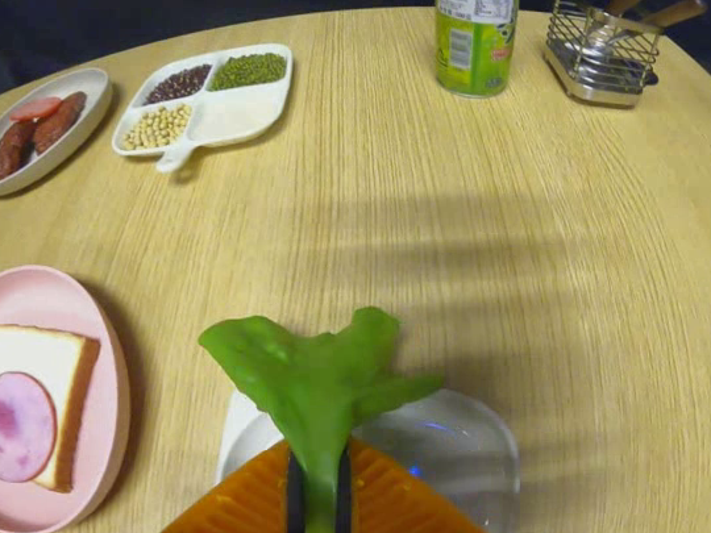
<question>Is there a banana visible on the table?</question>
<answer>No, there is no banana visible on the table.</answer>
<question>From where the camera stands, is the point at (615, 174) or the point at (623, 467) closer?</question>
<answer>The nearer one is the point at (623, 467).</answer>
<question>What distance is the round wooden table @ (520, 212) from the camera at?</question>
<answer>About 25.1 centimetres from the camera.</answer>
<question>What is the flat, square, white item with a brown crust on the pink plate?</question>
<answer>It is a slice of bread.</answer>
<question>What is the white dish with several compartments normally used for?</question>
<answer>It is normally used for holding different foods separately.</answer>
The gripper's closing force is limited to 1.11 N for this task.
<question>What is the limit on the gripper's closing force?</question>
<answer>1.11 N</answer>
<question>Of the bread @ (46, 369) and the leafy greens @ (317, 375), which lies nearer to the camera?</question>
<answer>The leafy greens sit closer.</answer>
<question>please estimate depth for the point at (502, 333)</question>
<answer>About 21.4 centimetres from the camera.</answer>
